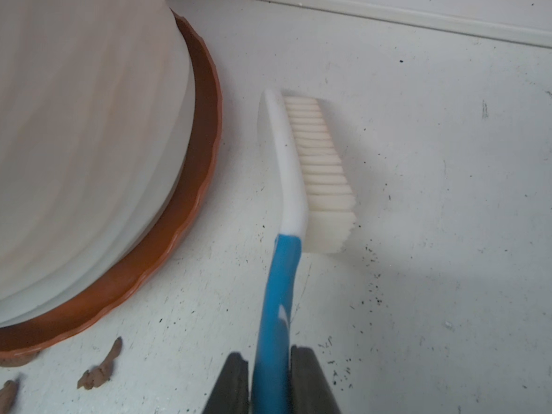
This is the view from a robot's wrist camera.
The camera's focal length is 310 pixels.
- How far past the fingertips, in the pointing direction, is the brush? Write "N/A" for anything that's not in the picture.
- ~0.065 m.
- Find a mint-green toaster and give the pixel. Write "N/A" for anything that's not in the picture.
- N/A
